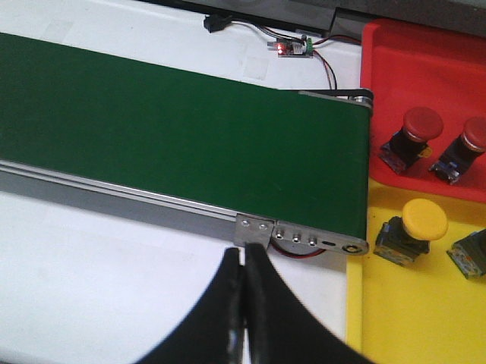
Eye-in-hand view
Which way, left or right, would I slide the gripper in a photo edit to move it away from the yellow-capped push button at (424,218)?
A) right
B) left

B

Suppose the photo fades out column by column, beginning on the left. Is the yellow-capped push button at (424,218) gone before the middle of the picture?
A) yes
B) no

B

